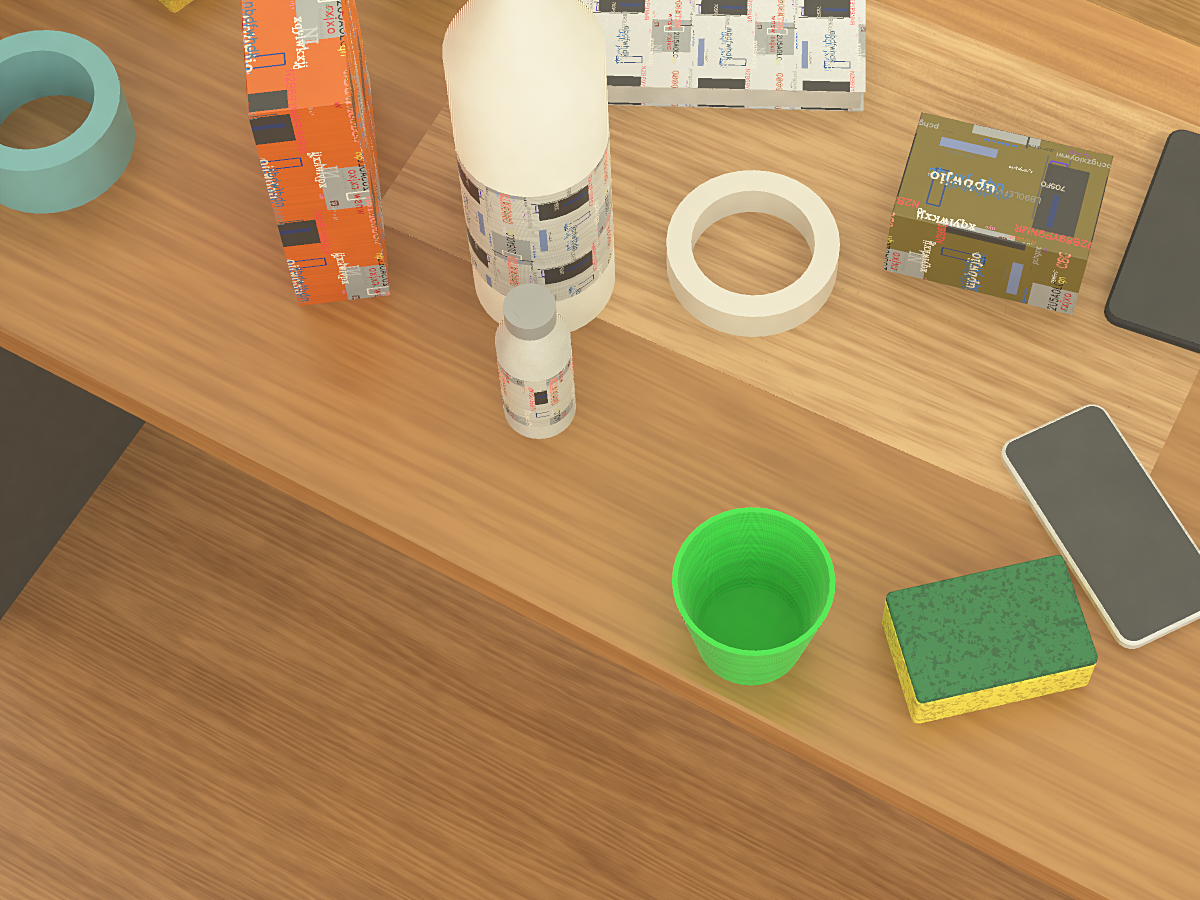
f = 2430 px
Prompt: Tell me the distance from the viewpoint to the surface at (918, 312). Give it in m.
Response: 1.49

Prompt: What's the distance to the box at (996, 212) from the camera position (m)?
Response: 1.45

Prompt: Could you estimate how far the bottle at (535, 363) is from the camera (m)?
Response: 1.38

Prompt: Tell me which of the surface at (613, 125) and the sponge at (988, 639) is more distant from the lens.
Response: surface at (613, 125)

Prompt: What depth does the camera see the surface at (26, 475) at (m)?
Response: 2.12

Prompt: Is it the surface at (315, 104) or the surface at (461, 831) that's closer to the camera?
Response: surface at (315, 104)

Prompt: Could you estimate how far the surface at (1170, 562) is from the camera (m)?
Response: 1.40

